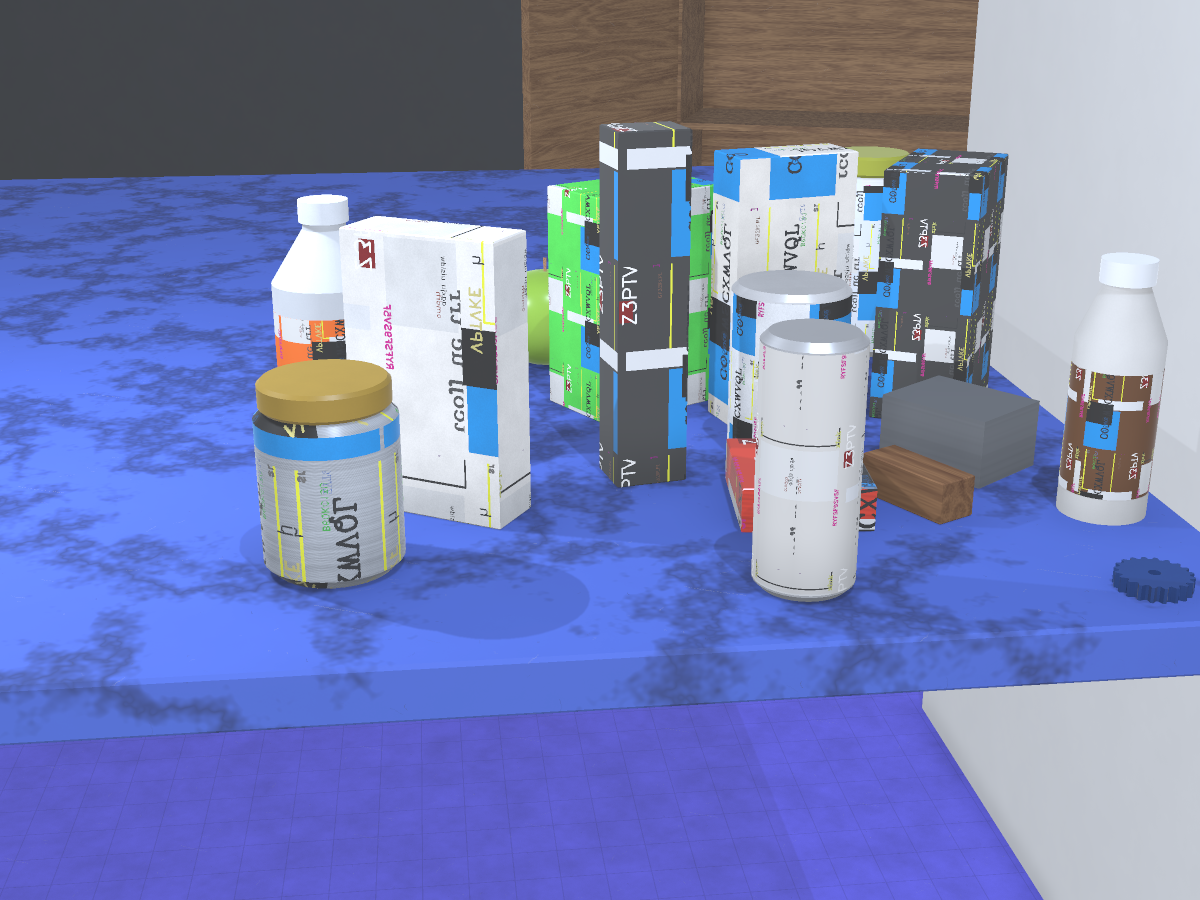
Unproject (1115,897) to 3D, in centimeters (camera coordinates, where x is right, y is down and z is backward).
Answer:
(58.1, 50.5, -170.2)

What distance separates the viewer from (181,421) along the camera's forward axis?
40.19 inches

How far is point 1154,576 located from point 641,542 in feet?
0.871

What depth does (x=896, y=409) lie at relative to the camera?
0.932m

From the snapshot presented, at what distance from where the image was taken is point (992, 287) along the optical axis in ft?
3.431

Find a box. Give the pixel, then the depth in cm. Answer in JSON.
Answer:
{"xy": [937, 269], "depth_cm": 97.7}

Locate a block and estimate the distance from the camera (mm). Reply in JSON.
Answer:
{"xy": [920, 484], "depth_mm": 854}

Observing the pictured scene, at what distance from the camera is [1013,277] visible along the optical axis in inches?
75.89

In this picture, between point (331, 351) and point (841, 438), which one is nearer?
point (841, 438)

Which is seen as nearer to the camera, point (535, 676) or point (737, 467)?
point (535, 676)

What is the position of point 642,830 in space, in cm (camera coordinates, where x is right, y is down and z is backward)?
(5.8, 51.8, -205.5)

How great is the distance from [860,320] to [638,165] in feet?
1.182

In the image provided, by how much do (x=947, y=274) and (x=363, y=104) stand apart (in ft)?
9.521

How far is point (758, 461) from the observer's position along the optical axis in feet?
2.449

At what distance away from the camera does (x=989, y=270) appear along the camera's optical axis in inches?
40.29

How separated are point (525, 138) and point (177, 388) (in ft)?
4.185

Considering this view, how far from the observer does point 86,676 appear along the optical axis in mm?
682

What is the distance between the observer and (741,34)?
2.769 meters

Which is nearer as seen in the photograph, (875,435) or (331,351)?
(331,351)
